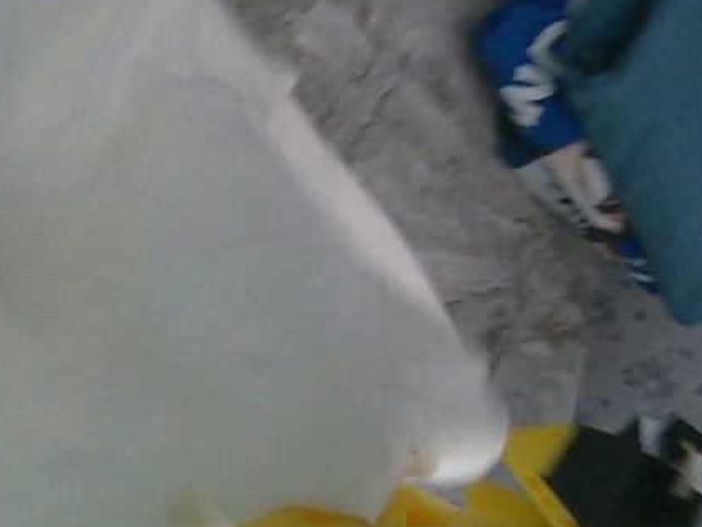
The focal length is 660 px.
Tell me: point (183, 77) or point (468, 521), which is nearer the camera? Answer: Point (468, 521)
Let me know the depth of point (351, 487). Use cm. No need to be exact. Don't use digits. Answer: Nine centimetres
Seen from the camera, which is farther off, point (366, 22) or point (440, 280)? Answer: Point (440, 280)
